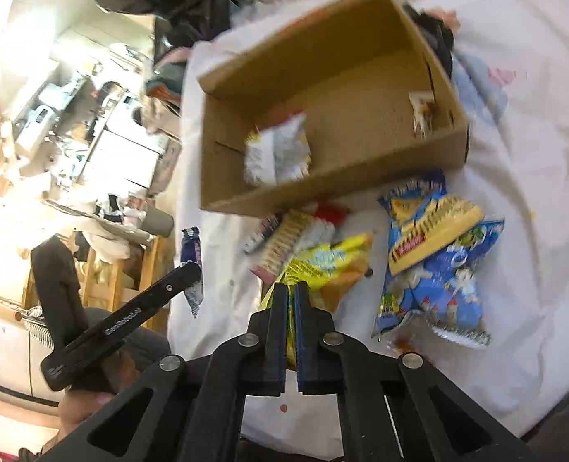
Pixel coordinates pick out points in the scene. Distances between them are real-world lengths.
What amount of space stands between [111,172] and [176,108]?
208.9cm

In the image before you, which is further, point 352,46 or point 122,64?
point 122,64

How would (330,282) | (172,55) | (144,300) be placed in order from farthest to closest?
(172,55)
(144,300)
(330,282)

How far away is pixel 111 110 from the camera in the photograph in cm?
213.3

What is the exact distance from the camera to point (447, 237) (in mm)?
141

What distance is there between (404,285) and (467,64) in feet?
0.930

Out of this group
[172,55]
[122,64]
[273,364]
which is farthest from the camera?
[122,64]

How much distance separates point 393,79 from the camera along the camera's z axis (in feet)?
0.820

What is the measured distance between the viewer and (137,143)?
7.832 feet

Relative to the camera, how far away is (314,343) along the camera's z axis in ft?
0.261

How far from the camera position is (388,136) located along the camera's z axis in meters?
0.254

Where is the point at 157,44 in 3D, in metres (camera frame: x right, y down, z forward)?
(-0.508, -0.729, 0.708)

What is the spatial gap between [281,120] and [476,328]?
349 millimetres

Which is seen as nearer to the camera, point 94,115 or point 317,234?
point 317,234

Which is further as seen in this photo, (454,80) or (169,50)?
(169,50)

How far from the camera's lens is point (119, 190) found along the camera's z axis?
2154 mm

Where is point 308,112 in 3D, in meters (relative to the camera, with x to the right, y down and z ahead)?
(0.033, -0.163, 0.323)

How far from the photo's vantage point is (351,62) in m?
0.272

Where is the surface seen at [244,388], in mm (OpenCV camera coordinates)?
(-12, 47, 65)

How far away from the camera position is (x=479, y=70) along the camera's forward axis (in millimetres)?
186

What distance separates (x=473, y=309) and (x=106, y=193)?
2685 millimetres

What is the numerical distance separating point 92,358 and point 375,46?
16.39 inches
